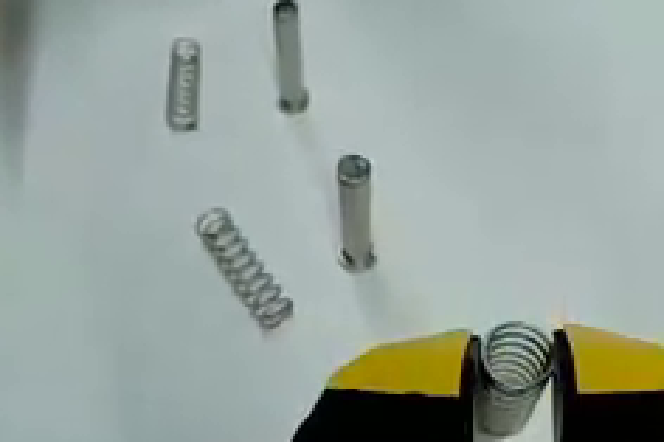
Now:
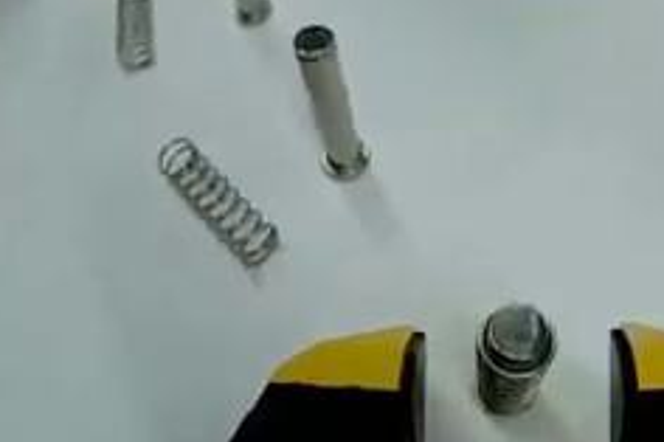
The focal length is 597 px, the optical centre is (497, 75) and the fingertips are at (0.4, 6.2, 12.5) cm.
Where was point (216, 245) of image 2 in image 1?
[237, 304]
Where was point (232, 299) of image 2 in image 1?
[244, 355]
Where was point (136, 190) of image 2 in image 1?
[168, 244]
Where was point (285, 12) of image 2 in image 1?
[318, 106]
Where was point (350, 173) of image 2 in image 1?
[360, 266]
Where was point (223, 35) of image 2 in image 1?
[263, 115]
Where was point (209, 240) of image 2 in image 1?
[231, 299]
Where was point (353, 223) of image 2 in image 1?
[358, 310]
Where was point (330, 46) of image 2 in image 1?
[366, 176]
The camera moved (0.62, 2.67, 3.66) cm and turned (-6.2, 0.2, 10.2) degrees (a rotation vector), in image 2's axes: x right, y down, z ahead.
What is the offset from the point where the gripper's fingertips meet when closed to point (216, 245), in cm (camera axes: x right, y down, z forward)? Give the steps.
Match in image 1: (237, 304)
Lens distortion: noticeable, but triangulation still works here
Corrected for the turn = (237, 304) rotated by (6.2, -0.2, -10.2) degrees = (282, 274)
Disparity in x = 282 − 216 = 66 px
Pixels from centre = 282 − 497 = -215 px
Depth = (focal length × move right − pixels from centre × move ahead) ÷ disparity = (597 × 0.62 − (-215) × 3.66) ÷ 66 = (370.14 − (-786.9)) ÷ 66 = 1157.04 ÷ 66 = 17.5 cm
Right of the camera ≈ -9.2 cm
Down from the camera ≈ 5.6 cm
Offset = (right, down, depth) − fingertips = (-9.2, 5.6, 17.5) − (0.4, 6.2, 12.5) = (-9.6, -0.6, 5.0) cm
If I closed now, would that point be between the fingertips? no
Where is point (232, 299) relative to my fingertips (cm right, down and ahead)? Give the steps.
Match in image 1: (244, 355)
Lens distortion: noticeable, but triangulation still works here
Corrected for the turn = (244, 355) rotated by (6.2, -0.2, -10.2) degrees = (299, 318)
Disparity in x = 299 − 232 = 67 px
Pixels from centre = 299 − 497 = -198 px
Depth = (focal length × move right − pixels from centre × move ahead) ÷ disparity = (597 × 0.62 − (-198) × 3.66) ÷ 67 = (370.14 − (-724.68)) ÷ 67 = 1094.82 ÷ 67 = 16.3 cm
Right of the camera ≈ -8.2 cm
Down from the camera ≈ 7.0 cm
Offset = (right, down, depth) − fingertips = (-8.2, 7.0, 16.3) − (0.4, 6.2, 12.5) = (-8.6, 0.8, 3.8) cm
If I closed now, would that point be between the fingertips? no
